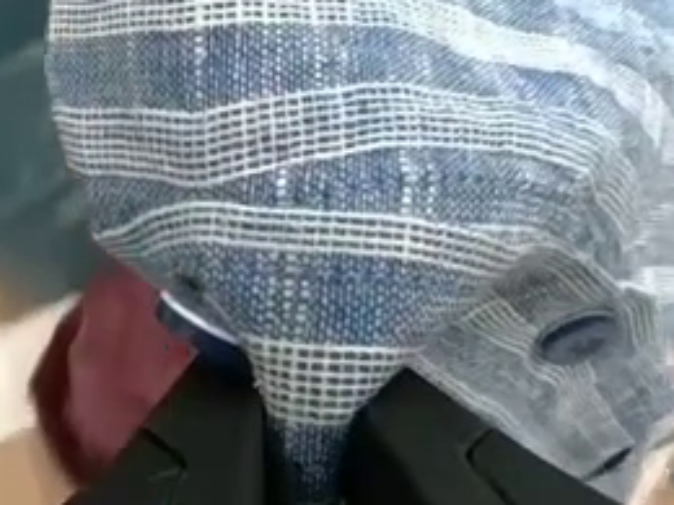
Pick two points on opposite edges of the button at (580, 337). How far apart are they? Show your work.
True span ~ 1.1 cm
Edges: (540, 354), (617, 323)
Span in pixels = sqrt((617 - 540)**2 + (354 - 323)**2) = 83 px
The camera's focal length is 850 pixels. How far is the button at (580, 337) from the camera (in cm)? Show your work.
Depth = focal length * true span / span in pixels = 850 * 1.1 / 83 = 11.3 cm
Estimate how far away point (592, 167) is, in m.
0.100
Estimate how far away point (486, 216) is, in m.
0.089
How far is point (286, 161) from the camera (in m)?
0.087
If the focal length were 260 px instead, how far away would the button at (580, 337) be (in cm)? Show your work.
Depth = focal length * true span / span in pixels = 260 * 1.1 / 83 = 3.4 cm
